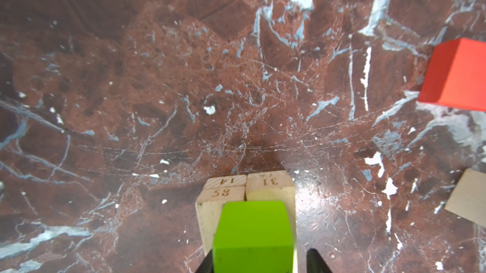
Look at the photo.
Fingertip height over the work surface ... 39 mm
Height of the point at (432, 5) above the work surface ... 0 mm
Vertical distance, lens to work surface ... 115 mm
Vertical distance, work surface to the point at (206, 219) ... 29 mm
